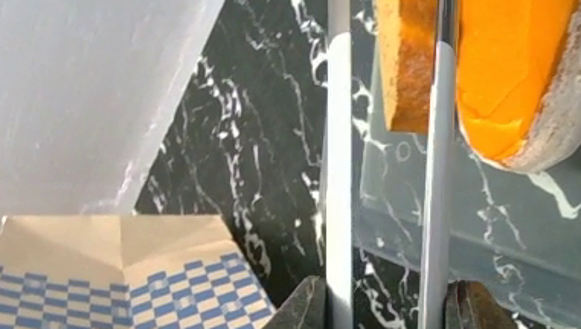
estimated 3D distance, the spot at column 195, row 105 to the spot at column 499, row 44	15.1 inches
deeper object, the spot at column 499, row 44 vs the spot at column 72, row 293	the spot at column 72, row 293
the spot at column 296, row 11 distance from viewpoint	18.3 inches
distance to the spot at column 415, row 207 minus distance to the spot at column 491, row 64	4.4 inches
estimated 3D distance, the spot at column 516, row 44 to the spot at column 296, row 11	9.5 inches
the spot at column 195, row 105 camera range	23.7 inches
